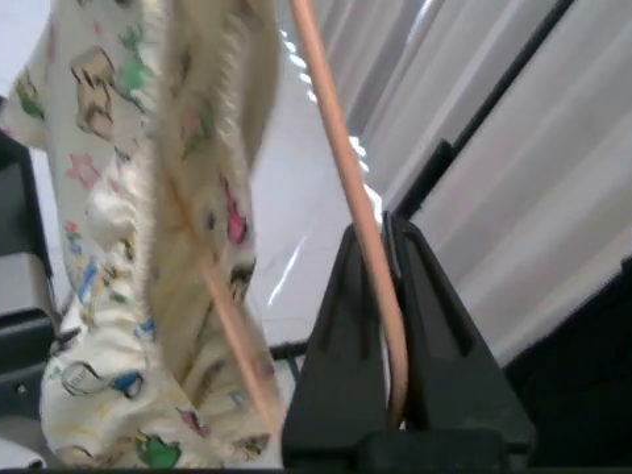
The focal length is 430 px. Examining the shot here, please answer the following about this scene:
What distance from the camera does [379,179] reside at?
1879 millimetres

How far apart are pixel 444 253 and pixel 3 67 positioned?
5.274 feet

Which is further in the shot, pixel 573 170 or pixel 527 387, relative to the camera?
pixel 573 170

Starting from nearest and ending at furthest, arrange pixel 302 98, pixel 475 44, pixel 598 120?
pixel 598 120 < pixel 475 44 < pixel 302 98

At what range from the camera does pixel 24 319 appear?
0.306 meters

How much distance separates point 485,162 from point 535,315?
1.656 ft

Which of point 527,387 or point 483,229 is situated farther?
point 483,229

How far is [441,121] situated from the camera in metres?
1.532

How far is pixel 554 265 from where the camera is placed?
118.0cm

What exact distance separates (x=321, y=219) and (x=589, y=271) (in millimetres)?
873

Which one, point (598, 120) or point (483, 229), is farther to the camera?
point (483, 229)

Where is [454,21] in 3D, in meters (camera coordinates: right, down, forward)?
(0.482, -0.745, 1.449)

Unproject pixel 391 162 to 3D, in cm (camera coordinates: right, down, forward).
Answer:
(32.4, -31.6, 180.4)

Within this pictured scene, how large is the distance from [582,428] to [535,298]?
817mm

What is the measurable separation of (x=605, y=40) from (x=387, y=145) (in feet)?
2.969

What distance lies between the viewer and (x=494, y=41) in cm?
130.9

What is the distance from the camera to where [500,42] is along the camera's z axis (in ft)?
4.227

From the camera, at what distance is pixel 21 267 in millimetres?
323

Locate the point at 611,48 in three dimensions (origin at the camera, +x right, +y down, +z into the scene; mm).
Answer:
(729, -466, 1005)

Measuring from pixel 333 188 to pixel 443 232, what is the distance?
0.465 m

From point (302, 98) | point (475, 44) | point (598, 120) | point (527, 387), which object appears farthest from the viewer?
point (302, 98)

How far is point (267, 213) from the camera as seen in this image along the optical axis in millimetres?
1503

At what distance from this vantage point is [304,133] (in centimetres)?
191.0
